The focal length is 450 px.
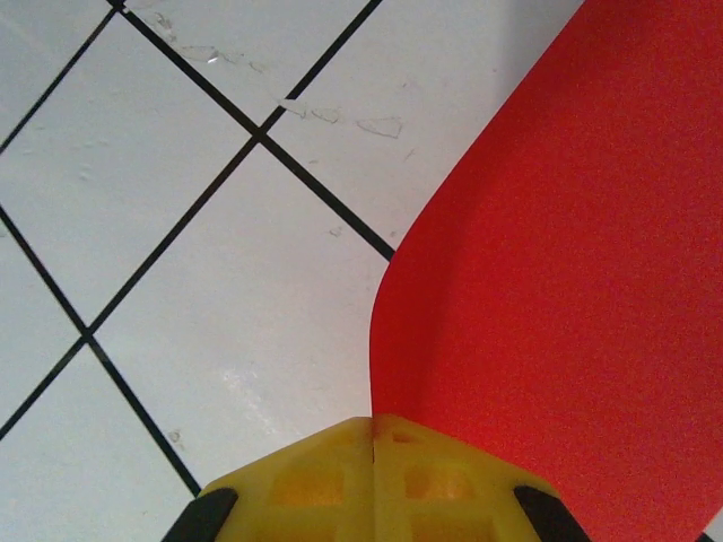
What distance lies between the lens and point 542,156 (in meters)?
0.121

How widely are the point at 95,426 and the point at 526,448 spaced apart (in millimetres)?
147

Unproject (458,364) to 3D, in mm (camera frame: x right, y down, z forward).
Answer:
(26, 24, 120)

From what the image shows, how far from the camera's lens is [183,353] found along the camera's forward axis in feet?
0.509

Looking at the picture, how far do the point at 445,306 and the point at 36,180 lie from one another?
18.1cm

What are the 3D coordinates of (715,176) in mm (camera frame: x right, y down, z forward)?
(87, -24, 108)

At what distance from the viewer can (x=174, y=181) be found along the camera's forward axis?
168mm

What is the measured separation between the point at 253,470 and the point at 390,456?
0.071 ft

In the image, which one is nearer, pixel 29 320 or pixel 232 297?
pixel 232 297

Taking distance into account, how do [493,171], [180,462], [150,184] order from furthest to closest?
[150,184]
[180,462]
[493,171]

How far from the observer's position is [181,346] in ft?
0.511

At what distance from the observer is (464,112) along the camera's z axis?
0.462 feet

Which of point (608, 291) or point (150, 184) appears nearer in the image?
point (608, 291)

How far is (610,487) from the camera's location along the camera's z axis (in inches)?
4.13

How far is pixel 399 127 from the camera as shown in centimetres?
14.6

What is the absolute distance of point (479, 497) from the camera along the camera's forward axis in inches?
2.41

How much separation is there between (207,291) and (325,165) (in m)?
0.060
